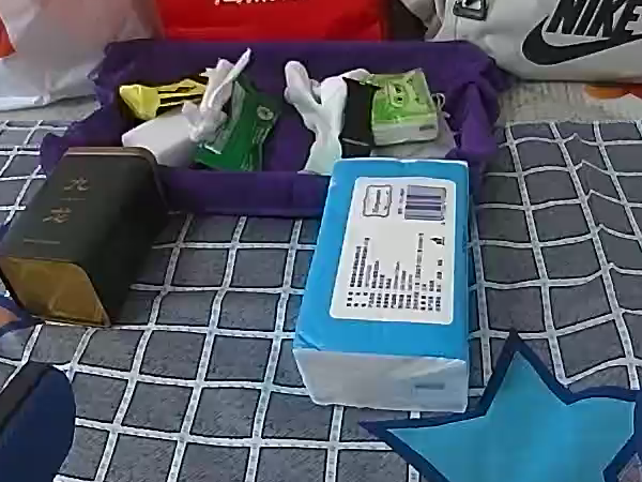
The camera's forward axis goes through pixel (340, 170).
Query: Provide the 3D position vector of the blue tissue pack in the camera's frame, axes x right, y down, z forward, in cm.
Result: (1.6, 6.6, 33.5)
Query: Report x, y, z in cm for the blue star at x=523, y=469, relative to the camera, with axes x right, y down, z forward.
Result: (8.6, 14.8, 30.9)
